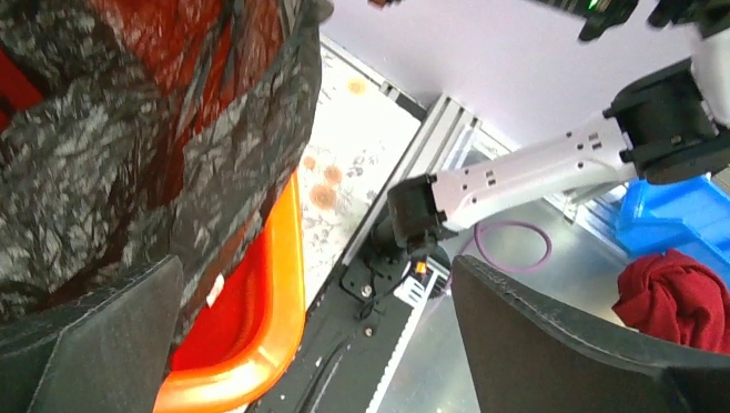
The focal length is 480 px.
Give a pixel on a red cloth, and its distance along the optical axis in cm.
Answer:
[679,300], 75.2 cm

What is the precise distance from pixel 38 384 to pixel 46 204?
206 mm

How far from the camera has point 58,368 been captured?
7.5cm

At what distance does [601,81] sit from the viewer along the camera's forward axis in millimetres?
722

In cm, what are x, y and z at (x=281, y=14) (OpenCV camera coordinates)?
(-4.6, -10.4, 25.3)

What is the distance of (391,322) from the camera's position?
2.103 ft

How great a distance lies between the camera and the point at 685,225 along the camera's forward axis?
78.5 cm

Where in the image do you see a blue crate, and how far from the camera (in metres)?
(713, 221), 0.900 metres

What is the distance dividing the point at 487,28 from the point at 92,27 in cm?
58.8

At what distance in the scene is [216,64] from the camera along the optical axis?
0.281 m

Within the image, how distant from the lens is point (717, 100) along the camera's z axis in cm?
38.0

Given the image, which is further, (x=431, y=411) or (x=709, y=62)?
(x=431, y=411)

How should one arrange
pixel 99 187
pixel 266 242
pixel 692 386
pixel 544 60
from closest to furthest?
1. pixel 692 386
2. pixel 266 242
3. pixel 99 187
4. pixel 544 60

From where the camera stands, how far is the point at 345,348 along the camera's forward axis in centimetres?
60.1

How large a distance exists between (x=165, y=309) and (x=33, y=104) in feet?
0.678

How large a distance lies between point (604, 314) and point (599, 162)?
0.427 metres

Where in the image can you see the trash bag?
[75,128]

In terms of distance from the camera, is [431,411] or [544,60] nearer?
[431,411]

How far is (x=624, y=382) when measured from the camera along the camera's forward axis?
0.227 feet

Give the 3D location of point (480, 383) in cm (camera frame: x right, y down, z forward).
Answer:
(3.0, 4.6, 12.8)
